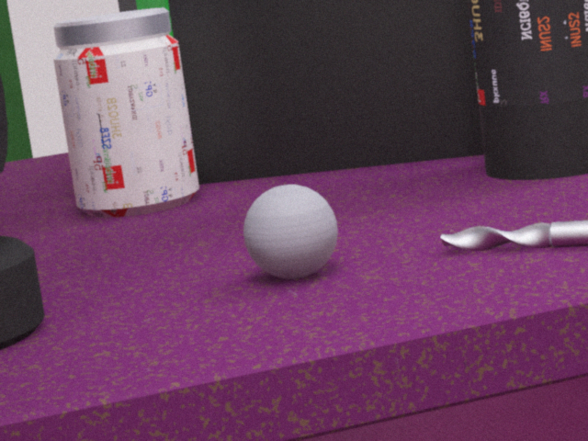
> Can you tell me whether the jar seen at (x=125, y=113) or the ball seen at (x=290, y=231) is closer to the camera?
The ball
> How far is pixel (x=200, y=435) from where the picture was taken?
48.6 centimeters
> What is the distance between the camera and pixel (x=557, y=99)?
74.8 centimeters
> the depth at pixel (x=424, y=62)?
85.5 centimeters
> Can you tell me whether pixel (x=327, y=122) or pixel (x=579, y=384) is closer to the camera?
Pixel (x=327, y=122)
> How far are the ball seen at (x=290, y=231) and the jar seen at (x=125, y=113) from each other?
23.6 centimeters
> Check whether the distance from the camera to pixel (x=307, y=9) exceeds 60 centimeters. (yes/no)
Yes
